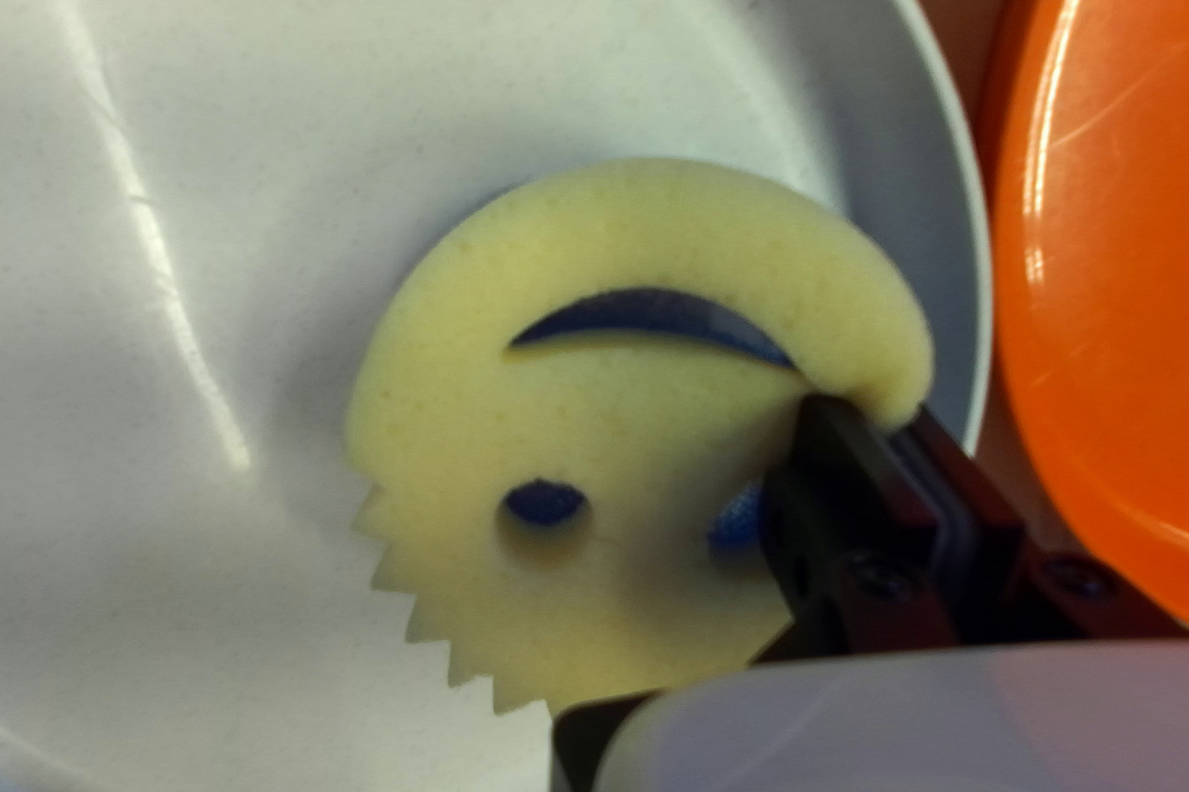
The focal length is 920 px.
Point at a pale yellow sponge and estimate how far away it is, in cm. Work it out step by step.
Position in the image: (588, 608)
Edge pixels: (454, 682), (762, 178)
Size in the image = sqrt((762 - 454)**2 + (682 - 178)**2) = 591 px
Real size ~ 10.3 cm
Depth = focal length * real size / size in the image = 920 * 10.3 / 591 = 16.0 cm
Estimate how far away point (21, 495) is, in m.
0.19
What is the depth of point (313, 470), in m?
0.19
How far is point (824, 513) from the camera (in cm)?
13.1
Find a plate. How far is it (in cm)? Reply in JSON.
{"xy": [49, 208], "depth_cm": 16.5}
